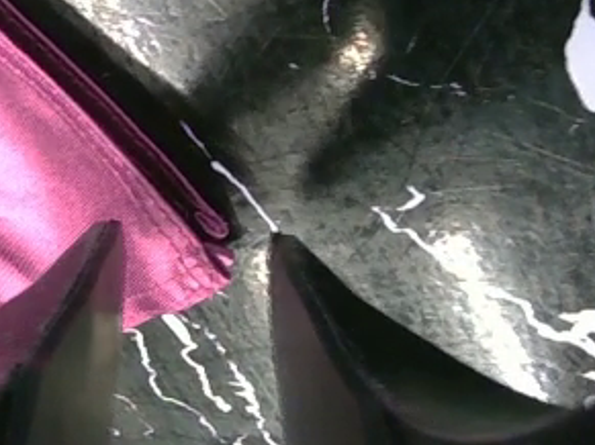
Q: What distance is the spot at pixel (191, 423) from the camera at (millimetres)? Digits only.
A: 225
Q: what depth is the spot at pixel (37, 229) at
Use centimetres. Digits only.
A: 18.0
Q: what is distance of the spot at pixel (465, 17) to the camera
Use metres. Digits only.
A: 0.120
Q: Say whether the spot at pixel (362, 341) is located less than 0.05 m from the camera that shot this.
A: No
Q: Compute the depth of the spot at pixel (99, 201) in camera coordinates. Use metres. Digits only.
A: 0.167
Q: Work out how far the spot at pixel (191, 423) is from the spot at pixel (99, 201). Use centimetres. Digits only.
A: 8.4
